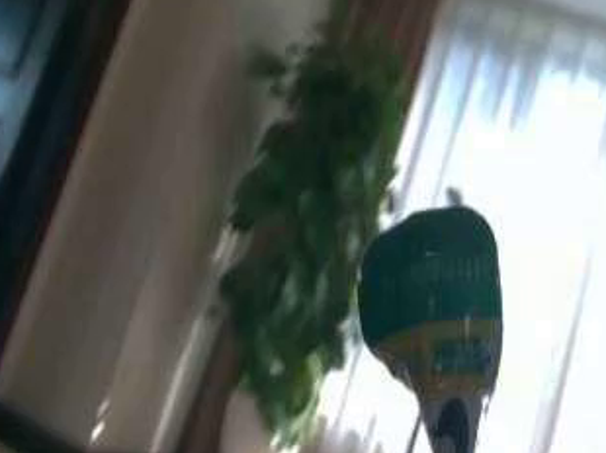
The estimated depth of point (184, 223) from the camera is 2.55 meters.
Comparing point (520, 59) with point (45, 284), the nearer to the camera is point (45, 284).
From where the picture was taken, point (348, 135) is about 2.57 meters away.
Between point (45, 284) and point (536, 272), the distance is 2.13 meters.
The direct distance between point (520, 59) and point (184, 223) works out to 1.84 meters.
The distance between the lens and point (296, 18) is 2.89 meters.
